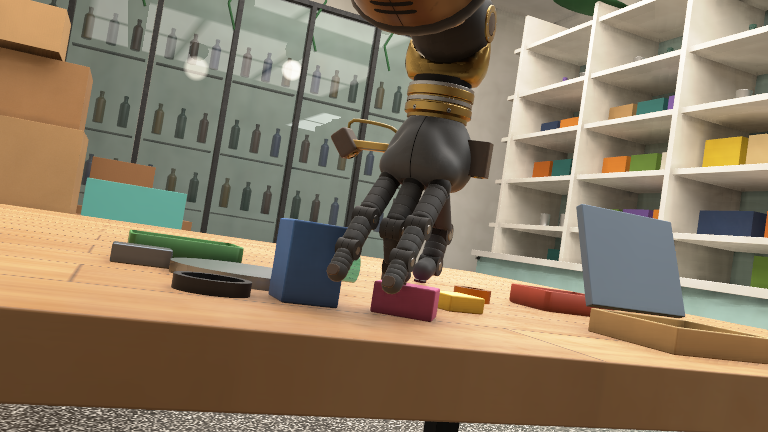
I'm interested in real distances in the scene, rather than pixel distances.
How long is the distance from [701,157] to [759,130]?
0.526 m

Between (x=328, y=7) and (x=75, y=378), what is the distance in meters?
6.831

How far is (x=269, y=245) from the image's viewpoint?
1999 mm

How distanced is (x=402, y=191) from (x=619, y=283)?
0.336m

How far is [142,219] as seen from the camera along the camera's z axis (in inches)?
117.89

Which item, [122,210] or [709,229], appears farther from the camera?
[709,229]

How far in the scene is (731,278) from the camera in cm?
506.1

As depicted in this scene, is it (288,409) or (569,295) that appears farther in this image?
(569,295)

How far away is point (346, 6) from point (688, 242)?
4.859 m

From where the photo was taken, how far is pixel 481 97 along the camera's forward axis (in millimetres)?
8518

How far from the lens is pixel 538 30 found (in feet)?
23.039

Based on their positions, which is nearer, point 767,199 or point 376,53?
point 767,199

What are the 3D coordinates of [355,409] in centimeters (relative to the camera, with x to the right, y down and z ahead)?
(-1.8, 12.1, 40.2)

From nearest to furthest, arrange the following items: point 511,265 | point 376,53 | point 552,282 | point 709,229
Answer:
1. point 709,229
2. point 552,282
3. point 511,265
4. point 376,53

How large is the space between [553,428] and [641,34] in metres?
4.185

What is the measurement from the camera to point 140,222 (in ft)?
9.814

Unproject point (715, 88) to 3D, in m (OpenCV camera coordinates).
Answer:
(2.564, -0.986, 4.971)

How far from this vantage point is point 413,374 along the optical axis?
41.7 centimetres

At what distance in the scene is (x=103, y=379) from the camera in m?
0.347

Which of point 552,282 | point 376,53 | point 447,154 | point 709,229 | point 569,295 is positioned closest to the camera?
point 447,154

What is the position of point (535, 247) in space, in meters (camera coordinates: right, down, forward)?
(1.665, 0.346, 7.062)

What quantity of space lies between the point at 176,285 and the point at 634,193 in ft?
20.162

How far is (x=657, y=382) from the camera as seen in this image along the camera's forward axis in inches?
19.51
